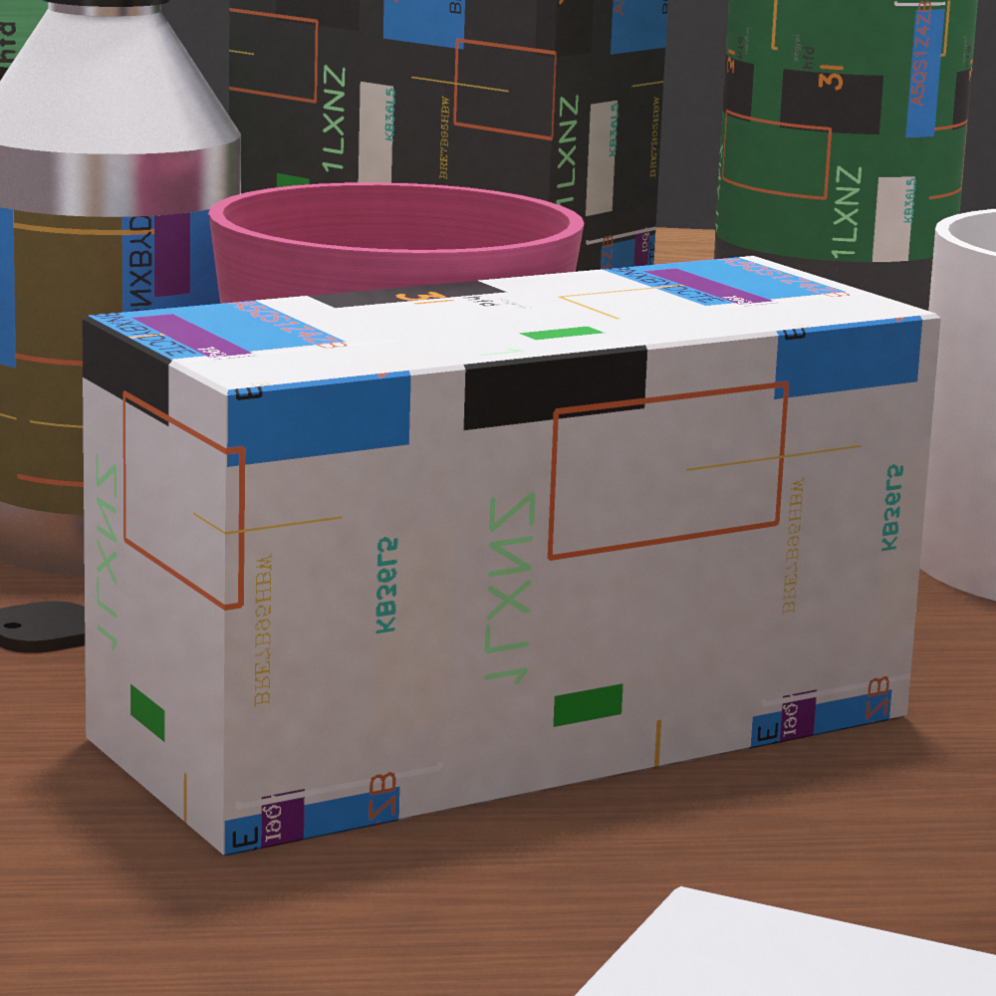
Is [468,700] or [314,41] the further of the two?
[314,41]

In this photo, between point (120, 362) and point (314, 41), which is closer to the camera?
point (120, 362)

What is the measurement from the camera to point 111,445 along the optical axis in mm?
502

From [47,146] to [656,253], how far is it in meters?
0.444

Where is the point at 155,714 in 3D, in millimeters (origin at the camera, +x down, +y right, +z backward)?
(40, -64, -499)

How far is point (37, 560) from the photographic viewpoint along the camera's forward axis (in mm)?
632

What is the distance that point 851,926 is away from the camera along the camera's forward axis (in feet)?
1.201

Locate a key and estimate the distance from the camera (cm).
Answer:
[42,626], 58.7 cm

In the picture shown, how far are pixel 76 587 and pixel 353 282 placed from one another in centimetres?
11.9

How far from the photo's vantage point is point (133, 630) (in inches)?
19.82

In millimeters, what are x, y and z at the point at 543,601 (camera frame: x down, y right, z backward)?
(19, 9, -502)

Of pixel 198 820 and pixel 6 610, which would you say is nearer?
pixel 198 820

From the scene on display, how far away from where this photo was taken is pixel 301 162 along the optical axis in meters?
0.905

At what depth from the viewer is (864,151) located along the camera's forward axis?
80.0cm

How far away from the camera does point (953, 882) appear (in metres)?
0.482

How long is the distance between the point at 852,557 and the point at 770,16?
0.304 m

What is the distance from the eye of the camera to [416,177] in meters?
0.875

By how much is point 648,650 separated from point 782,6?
334mm
